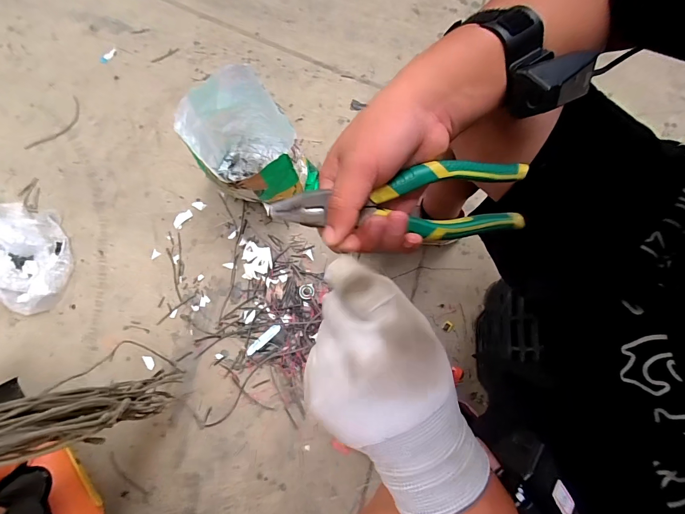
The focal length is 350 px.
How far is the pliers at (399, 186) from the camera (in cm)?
26.9
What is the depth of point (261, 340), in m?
0.78
